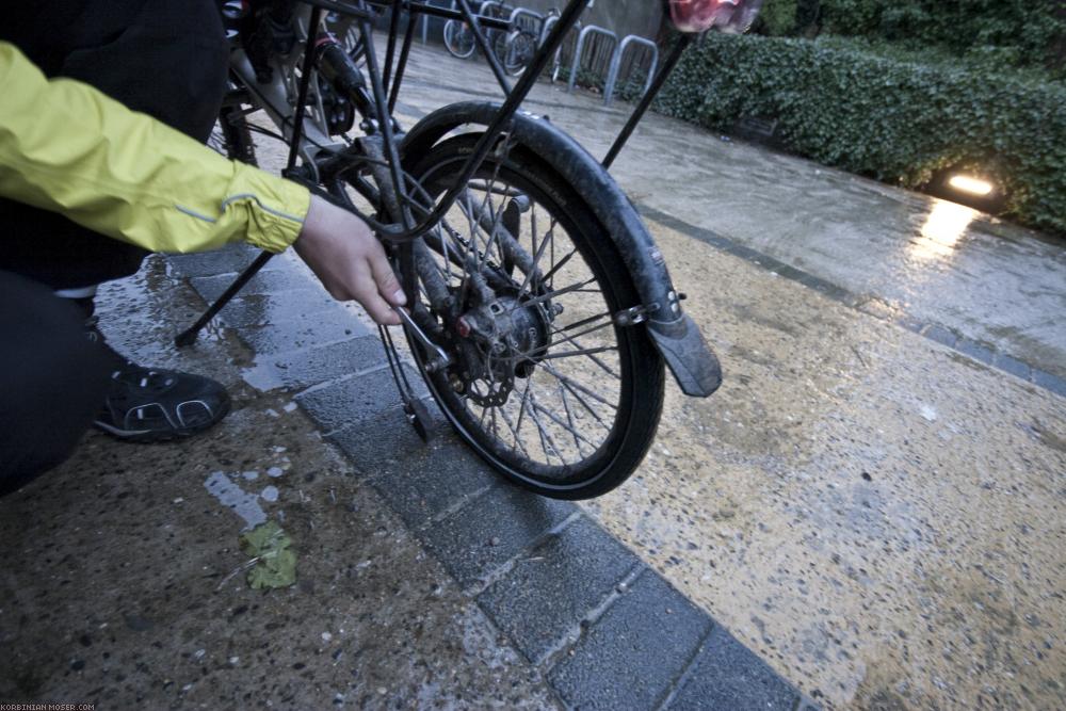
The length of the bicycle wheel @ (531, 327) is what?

539 millimetres

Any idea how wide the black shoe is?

110 millimetres

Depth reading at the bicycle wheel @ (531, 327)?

937 millimetres

